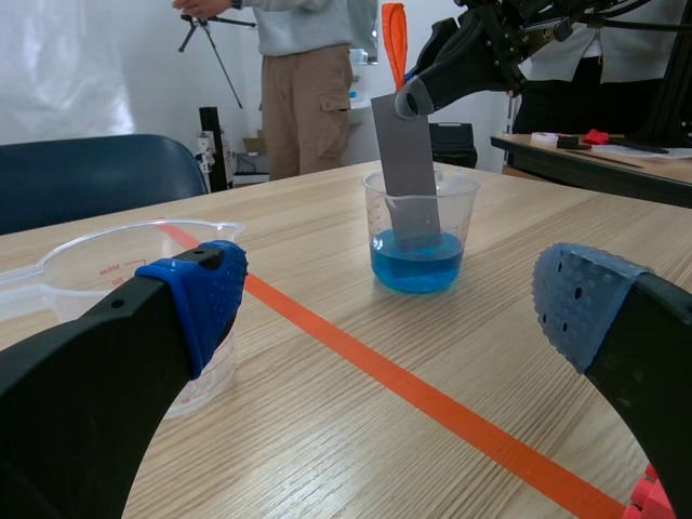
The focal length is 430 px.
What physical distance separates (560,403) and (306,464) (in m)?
0.14

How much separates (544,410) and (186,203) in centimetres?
52.2

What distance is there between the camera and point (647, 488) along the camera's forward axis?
0.558ft

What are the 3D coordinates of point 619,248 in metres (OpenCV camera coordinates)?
(0.287, -0.020, 0.449)

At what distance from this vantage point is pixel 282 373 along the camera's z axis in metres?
0.26

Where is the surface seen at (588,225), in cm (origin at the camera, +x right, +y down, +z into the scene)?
(29.1, -5.1, 51.4)

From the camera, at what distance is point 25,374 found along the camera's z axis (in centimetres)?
5.6

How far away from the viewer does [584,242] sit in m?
0.46

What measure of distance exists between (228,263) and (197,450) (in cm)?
14.0

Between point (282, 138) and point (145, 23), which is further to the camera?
point (145, 23)

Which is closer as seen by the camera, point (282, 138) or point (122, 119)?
point (282, 138)

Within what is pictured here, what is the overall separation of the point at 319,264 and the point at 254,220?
0.525ft

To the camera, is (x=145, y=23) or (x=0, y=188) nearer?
(x=0, y=188)

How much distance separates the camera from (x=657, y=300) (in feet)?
0.25

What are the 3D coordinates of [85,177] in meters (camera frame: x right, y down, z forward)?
(-0.409, -0.139, 0.654)

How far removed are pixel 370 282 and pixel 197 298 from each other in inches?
11.10

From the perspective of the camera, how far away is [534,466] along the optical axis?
0.20 m

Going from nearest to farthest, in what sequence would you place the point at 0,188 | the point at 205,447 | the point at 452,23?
the point at 205,447 → the point at 452,23 → the point at 0,188

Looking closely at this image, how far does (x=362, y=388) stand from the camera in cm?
24.9

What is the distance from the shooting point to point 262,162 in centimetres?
265.4

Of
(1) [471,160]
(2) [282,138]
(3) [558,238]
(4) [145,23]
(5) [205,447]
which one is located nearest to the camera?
(5) [205,447]

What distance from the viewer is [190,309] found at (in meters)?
0.09
